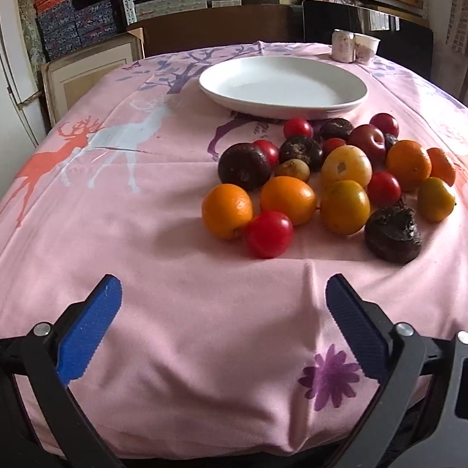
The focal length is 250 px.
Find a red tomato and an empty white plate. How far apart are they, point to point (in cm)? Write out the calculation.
Red tomato: pixel (269, 233), depth ≈ 14.6 cm
Empty white plate: pixel (283, 86), depth ≈ 36.5 cm
Difference in the image plane ≈ 22.4 cm
Depth difference = 36.5 - 14.6 = 21.9 cm
Distance = sqrt(difference in the image plane^2 + depth difference^2) = sqrt(22.4^2 + 21.9^2) = 31.3 cm
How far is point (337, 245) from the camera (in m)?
0.155
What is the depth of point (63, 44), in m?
1.050
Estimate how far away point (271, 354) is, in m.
0.106
